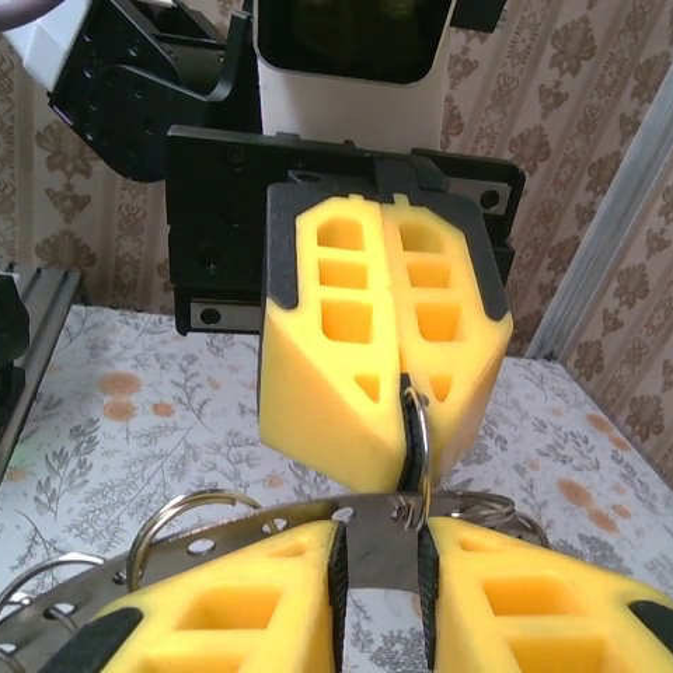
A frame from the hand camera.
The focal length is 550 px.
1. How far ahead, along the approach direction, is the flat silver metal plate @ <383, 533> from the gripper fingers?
5 millimetres
